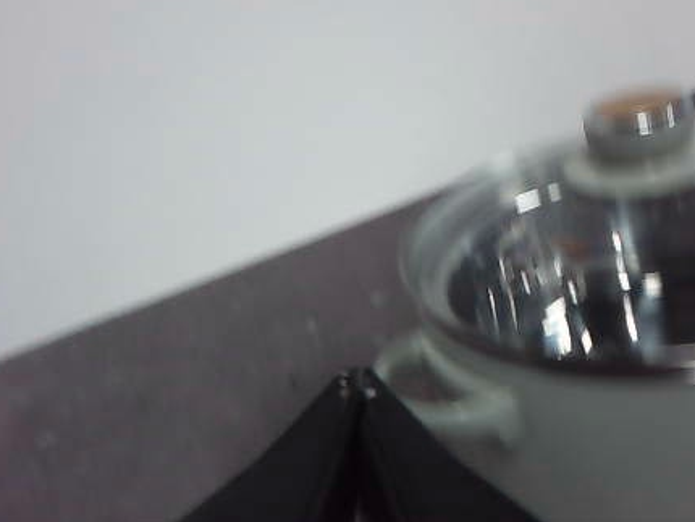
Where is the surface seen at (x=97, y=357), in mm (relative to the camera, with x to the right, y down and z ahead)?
(-242, 94, 719)

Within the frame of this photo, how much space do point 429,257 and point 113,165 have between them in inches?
19.68

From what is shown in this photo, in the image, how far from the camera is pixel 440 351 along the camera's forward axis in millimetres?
323

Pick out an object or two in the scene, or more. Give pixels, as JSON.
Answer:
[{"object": "lid", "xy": [652, 236]}]

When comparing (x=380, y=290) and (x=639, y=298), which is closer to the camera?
(x=639, y=298)

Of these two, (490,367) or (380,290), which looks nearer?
(490,367)

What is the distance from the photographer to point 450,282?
0.346 m

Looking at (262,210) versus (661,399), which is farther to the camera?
(262,210)

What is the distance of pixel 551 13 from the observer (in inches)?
32.21

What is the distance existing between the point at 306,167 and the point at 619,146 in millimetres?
529

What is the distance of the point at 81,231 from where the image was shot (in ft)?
2.541

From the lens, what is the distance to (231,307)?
72.7 centimetres

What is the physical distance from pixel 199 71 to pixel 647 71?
525mm

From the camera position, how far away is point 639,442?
267mm

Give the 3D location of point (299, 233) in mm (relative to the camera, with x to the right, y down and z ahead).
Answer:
(-55, -32, 844)

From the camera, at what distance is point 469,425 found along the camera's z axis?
0.327 m

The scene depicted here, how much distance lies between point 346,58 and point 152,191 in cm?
25.1

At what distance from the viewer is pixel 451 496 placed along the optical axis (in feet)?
0.286
